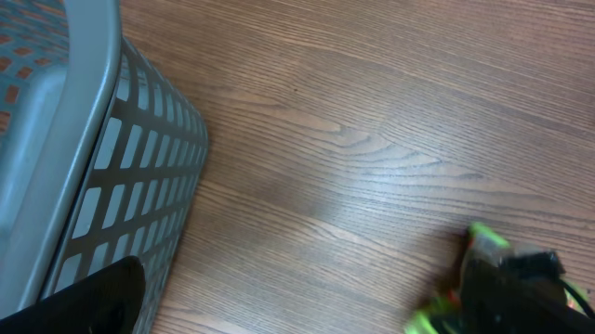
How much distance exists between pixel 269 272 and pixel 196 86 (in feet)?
0.847

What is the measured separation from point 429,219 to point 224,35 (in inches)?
13.92

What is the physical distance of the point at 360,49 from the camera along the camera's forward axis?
386 millimetres

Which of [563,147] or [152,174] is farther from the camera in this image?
[563,147]

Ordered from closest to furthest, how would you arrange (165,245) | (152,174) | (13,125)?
(152,174) → (165,245) → (13,125)

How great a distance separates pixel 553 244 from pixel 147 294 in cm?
47.5

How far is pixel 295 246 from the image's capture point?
384 mm

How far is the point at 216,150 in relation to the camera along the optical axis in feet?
1.280

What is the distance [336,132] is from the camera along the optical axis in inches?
15.16

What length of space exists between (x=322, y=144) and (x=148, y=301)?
0.263 m

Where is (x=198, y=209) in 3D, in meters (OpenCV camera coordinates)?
(-0.130, 0.053, 0.390)

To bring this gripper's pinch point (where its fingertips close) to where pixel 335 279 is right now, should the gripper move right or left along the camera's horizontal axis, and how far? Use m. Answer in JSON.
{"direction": "right", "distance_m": 0.046}

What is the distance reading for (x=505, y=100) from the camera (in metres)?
0.378

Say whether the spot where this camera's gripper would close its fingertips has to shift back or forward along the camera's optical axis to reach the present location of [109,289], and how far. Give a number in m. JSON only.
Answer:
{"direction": "back", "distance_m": 0.018}

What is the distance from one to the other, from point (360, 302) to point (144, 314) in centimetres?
24.9

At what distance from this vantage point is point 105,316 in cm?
7.8

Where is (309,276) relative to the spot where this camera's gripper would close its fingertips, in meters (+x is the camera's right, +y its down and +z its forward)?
(0.013, 0.104, 0.287)

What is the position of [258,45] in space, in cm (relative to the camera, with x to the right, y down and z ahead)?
(-5.3, -15.9, 39.2)

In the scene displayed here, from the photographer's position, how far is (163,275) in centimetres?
33.9

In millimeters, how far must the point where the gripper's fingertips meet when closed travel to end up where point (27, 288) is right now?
96

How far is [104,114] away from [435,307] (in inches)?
16.03

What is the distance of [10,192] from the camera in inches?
14.20

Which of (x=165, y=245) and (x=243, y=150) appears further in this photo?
(x=243, y=150)

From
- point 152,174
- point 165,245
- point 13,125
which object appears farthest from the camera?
point 13,125

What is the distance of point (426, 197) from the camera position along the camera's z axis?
0.379m

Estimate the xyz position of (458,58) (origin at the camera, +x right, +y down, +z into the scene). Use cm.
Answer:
(20.3, -13.9, 38.1)

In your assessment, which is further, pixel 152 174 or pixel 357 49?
pixel 357 49
